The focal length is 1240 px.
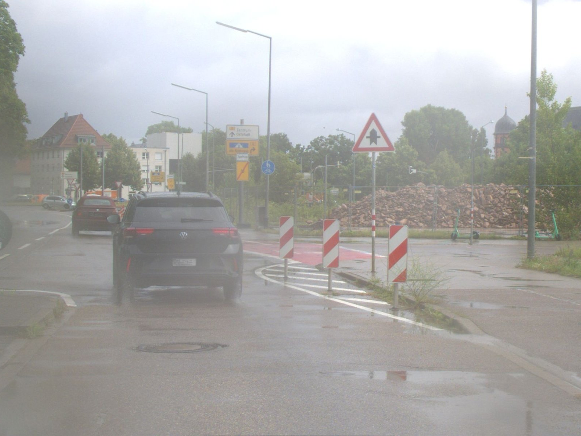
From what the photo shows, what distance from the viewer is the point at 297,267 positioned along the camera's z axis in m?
19.4

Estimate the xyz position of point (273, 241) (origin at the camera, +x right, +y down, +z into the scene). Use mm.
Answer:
(-267, 355, 19396)

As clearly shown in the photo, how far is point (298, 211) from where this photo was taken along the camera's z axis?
63.7 feet

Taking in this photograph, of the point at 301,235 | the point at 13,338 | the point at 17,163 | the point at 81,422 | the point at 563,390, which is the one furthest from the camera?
the point at 17,163

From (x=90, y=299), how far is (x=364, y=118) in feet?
17.5

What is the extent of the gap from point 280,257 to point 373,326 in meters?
6.50

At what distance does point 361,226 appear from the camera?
1941cm

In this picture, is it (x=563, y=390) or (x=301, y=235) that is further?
(x=301, y=235)

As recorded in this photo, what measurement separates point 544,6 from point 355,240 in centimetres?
813

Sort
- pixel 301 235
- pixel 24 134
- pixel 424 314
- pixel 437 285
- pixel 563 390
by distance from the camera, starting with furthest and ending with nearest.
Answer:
pixel 24 134 → pixel 301 235 → pixel 437 285 → pixel 424 314 → pixel 563 390

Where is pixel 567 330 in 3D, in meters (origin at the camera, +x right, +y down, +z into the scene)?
(2.98, 1.19, 13.38)

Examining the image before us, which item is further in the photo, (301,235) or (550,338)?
(301,235)

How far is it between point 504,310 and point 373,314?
12.7ft

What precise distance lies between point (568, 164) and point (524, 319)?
34600 millimetres

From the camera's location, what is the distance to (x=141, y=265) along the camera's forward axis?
16.6m

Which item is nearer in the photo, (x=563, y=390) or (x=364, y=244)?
(x=563, y=390)

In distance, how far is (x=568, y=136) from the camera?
158 feet

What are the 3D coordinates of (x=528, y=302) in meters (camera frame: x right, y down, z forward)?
(3.08, 1.09, 16.14)

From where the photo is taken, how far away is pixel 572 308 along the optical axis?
1574cm

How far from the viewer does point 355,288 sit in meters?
19.6

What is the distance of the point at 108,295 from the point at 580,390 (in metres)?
8.26

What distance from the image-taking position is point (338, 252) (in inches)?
764

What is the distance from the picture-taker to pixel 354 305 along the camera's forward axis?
1933 centimetres
